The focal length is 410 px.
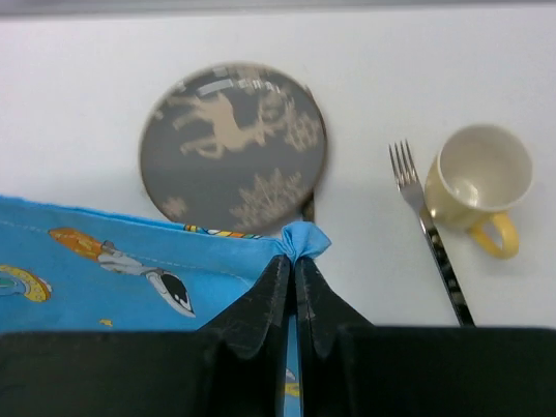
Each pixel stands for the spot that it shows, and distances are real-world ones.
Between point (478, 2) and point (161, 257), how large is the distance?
20.86 inches

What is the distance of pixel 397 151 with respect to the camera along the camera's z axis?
452 millimetres

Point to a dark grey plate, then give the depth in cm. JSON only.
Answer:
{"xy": [233, 147], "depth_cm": 47.4}

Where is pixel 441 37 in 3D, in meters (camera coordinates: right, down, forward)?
(0.202, -0.211, 0.494)

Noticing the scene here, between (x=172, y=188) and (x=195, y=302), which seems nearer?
(x=195, y=302)

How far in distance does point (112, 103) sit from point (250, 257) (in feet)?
1.416

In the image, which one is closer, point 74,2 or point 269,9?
point 269,9

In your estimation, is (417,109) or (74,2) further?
(74,2)

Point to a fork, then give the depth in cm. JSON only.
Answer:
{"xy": [425, 225], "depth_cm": 42.1}

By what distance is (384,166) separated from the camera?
45.2 cm

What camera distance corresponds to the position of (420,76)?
18.93 inches

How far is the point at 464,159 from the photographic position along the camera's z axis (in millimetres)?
379

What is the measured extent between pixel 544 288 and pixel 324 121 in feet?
0.949

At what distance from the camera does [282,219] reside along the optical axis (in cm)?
44.3

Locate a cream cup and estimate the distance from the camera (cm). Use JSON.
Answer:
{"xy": [478, 178], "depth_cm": 39.1}

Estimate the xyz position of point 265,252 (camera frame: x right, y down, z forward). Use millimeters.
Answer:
(-5, 18, 163)

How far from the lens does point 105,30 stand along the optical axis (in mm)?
557

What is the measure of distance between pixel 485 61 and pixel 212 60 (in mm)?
335

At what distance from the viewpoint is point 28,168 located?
1.665ft

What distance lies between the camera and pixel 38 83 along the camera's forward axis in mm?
544
